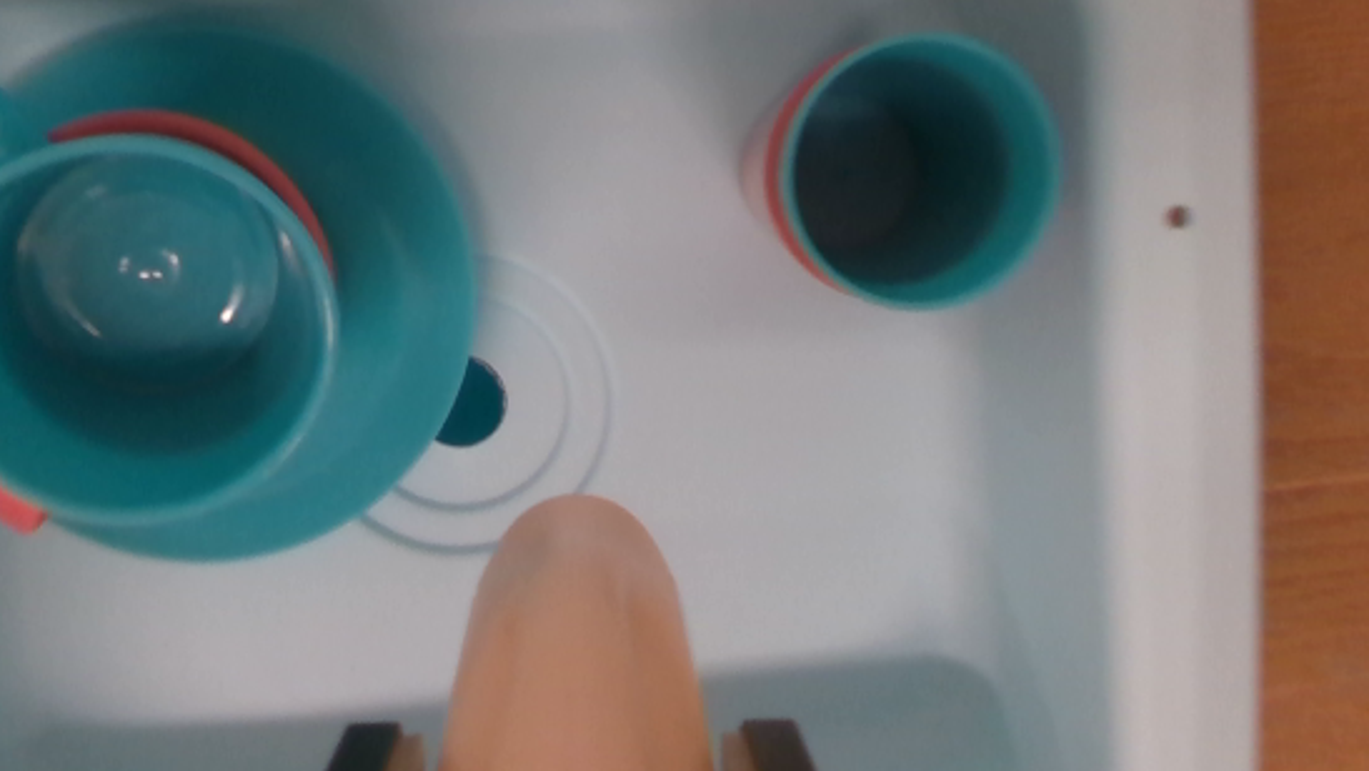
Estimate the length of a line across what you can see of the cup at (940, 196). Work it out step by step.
Real size ≈ 4.2 cm
Opposite edges: (815, 71), (1013, 269)
Size in the image = √((1013 - 815)² + (269 - 71)²) = 280 px
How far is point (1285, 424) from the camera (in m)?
0.347
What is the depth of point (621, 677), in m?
0.134
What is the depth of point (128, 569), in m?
0.293
